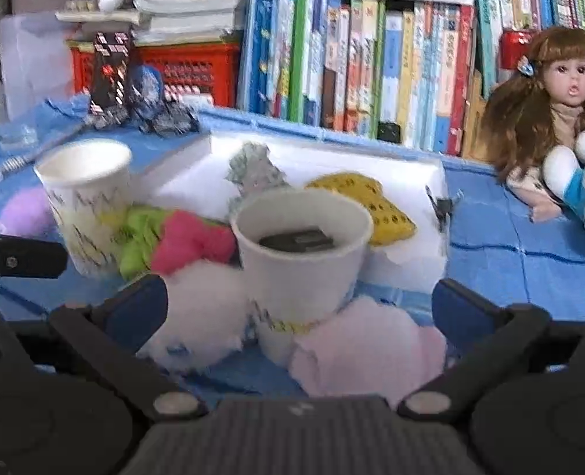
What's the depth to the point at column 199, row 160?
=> roughly 52.8 centimeters
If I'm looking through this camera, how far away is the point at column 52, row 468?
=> roughly 4.3 centimeters
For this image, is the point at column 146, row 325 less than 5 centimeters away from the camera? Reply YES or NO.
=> NO
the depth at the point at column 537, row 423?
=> roughly 5.0 centimeters
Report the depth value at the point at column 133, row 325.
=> roughly 10.7 centimeters
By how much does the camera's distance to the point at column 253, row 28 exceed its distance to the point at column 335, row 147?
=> roughly 10.3 centimeters
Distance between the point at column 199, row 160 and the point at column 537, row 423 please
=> roughly 51.6 centimeters
